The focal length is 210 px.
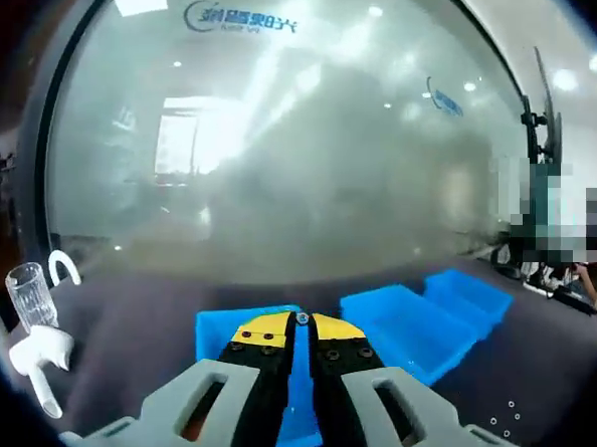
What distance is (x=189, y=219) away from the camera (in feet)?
1.079

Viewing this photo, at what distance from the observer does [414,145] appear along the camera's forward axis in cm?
46.1

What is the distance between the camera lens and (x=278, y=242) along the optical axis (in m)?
0.397

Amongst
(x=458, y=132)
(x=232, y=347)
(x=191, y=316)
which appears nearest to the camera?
(x=232, y=347)

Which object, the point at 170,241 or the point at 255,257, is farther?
the point at 255,257

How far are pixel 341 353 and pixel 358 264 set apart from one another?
43.1cm

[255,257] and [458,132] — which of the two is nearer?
[255,257]

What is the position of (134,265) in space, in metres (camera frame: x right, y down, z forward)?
(-0.307, 0.079, 0.306)

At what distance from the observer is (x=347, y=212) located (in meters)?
0.433

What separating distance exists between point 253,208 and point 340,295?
21.9 cm

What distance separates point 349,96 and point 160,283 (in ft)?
1.667

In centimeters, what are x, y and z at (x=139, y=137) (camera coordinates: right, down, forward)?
(-26.7, -14.2, 26.0)

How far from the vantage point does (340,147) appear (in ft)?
1.283

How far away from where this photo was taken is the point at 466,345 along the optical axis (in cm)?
15.2

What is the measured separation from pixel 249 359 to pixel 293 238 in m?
0.340

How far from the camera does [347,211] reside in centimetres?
43.3

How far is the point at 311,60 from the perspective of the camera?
1.065 ft
